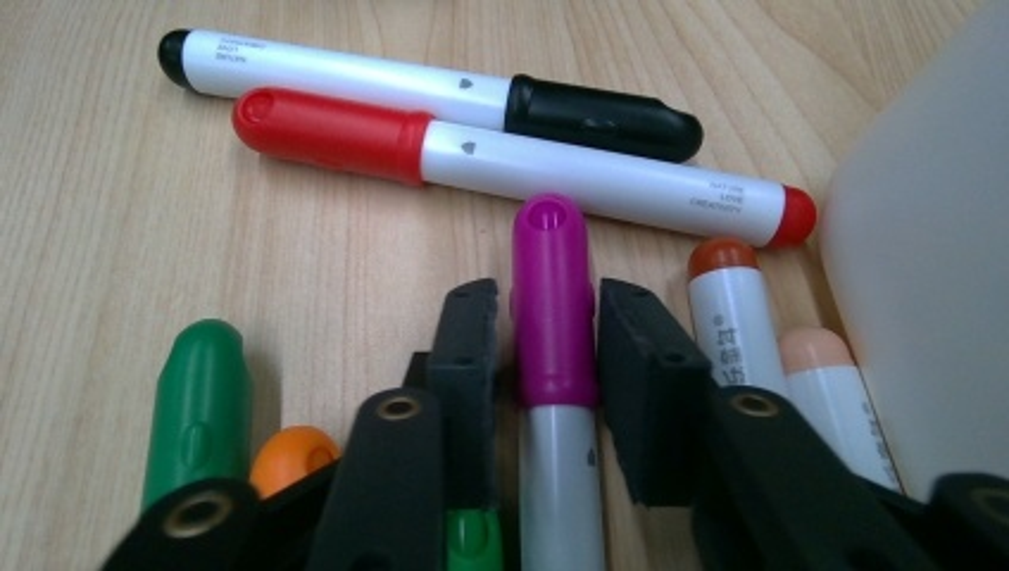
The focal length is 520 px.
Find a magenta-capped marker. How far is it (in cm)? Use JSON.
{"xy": [550, 281], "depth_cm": 8.6}
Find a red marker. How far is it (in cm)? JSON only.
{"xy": [305, 127], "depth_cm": 11.7}
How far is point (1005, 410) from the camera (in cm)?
7.5
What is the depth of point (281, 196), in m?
0.13
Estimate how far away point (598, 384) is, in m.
0.09
